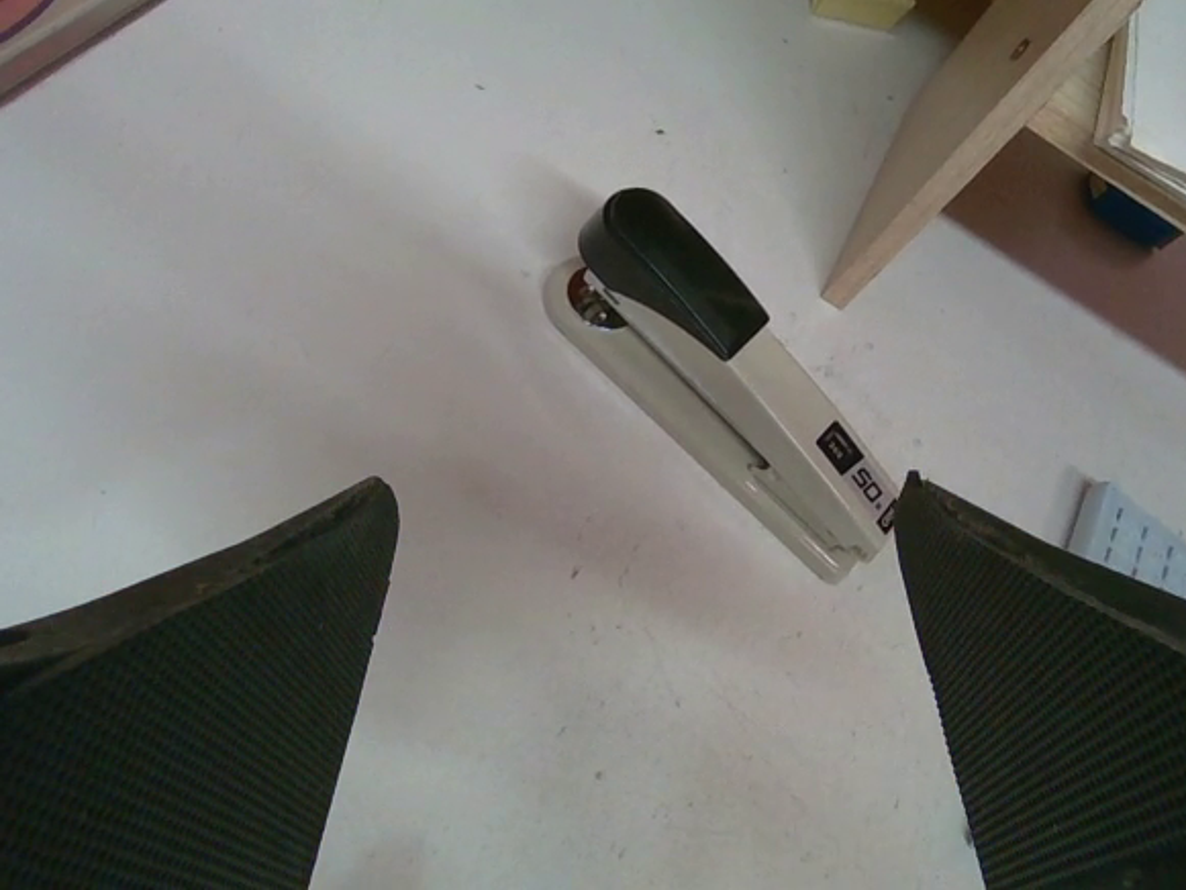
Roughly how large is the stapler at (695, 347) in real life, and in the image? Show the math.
Real span ≈ 14.2 cm
Edge pixels: (581, 233), (887, 539)
Span in pixels = √((887 − 581)² + (539 − 233)²) = 433 px
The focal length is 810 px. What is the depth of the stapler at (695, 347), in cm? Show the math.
Distance = focal length × real span / span in pixels = 810 × 14.2 / 433 = 26.6 cm
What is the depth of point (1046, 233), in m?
0.414
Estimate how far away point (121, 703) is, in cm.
7.5
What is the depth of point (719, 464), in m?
0.284
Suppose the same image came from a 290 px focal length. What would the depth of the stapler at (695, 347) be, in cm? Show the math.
Distance = focal length × real span / span in pixels = 290 × 14.2 / 433 = 9.5 cm
